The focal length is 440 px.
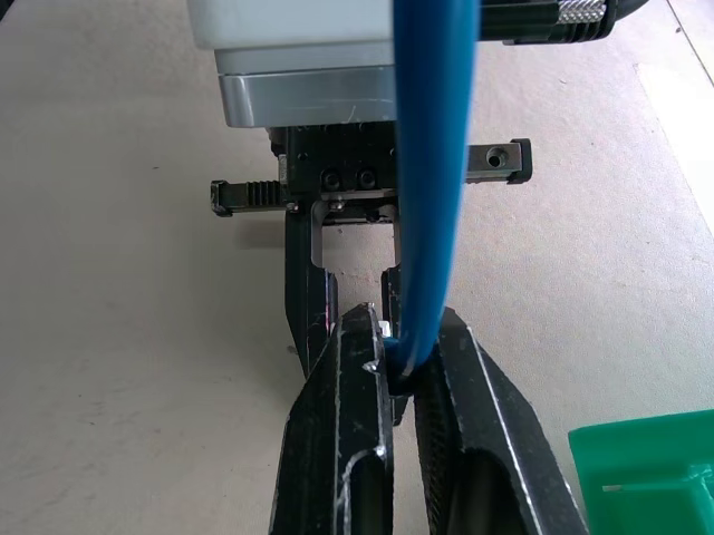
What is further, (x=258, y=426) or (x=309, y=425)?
(x=258, y=426)

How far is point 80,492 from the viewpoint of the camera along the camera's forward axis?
13.5 cm

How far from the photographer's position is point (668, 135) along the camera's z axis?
0.655 feet

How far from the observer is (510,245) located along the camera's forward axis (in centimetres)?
17.5

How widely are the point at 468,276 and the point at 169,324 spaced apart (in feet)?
0.37

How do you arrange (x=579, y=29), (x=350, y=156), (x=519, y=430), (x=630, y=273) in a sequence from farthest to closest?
(x=630, y=273)
(x=350, y=156)
(x=579, y=29)
(x=519, y=430)

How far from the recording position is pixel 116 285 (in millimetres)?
166

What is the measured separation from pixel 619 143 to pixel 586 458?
0.15 metres

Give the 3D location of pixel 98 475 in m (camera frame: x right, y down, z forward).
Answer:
(-0.080, 0.066, 0.137)

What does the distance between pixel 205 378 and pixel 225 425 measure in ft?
0.06

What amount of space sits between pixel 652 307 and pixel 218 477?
16.4cm

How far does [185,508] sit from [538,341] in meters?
0.13

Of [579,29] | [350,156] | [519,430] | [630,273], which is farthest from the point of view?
[630,273]

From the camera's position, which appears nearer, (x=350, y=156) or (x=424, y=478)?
(x=424, y=478)

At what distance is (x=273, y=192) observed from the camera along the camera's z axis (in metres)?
0.15

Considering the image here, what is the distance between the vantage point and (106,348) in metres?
0.16

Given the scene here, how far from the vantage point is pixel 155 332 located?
158 mm

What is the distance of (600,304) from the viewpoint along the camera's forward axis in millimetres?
164

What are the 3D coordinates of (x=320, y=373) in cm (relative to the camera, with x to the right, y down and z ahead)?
(-0.5, 1.7, 7.0)

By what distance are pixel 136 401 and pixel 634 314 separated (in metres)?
0.18

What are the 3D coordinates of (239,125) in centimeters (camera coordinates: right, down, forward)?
(-2.2, -2.9, 8.8)

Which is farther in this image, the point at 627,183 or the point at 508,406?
the point at 627,183

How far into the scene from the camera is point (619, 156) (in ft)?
0.64
